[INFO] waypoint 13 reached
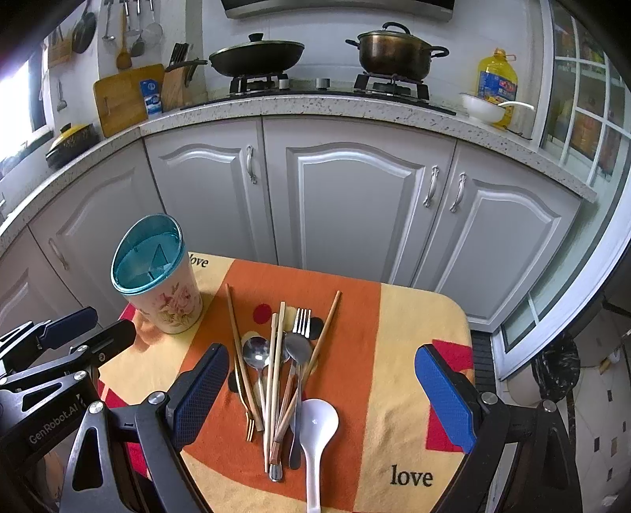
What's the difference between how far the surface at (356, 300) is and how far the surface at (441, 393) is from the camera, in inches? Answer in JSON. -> {"result_in": 11.4}
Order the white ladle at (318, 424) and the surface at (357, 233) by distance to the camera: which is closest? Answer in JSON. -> {"result": "white ladle at (318, 424)"}
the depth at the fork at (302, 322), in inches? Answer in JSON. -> {"result_in": 13.4}
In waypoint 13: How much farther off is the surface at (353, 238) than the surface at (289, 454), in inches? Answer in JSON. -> {"result_in": 17.8}
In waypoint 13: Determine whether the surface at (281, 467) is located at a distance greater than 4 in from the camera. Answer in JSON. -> {"result": true}
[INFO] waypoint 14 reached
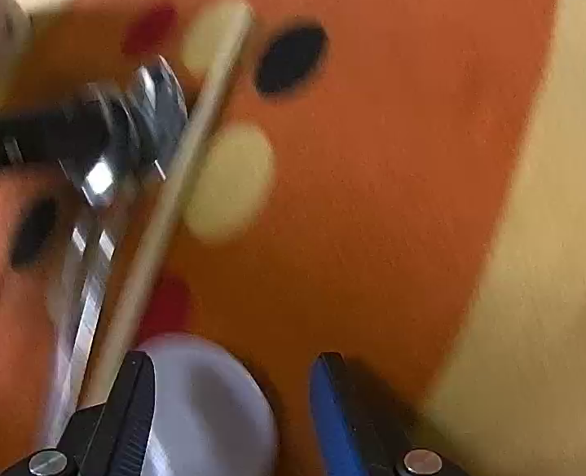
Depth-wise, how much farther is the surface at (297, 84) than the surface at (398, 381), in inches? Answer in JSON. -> {"result_in": 1.8}
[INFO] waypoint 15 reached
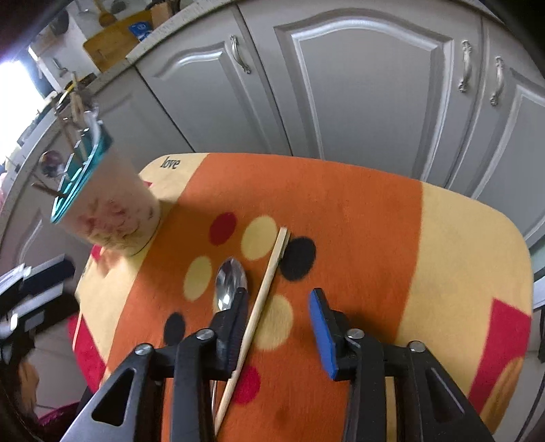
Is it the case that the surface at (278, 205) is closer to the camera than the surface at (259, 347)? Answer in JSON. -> {"result": false}
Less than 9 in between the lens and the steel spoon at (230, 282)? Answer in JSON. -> {"result": true}
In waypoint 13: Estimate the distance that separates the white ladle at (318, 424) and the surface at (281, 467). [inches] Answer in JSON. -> {"result_in": 2.7}
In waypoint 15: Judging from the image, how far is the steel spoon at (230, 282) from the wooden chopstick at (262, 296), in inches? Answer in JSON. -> {"result_in": 1.0}
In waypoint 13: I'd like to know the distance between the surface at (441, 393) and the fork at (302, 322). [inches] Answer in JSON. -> {"result_in": 10.6}
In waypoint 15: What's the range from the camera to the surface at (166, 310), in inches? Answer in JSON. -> {"result_in": 6.8}
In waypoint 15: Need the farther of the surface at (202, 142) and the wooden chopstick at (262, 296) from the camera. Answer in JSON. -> {"result": "surface at (202, 142)"}
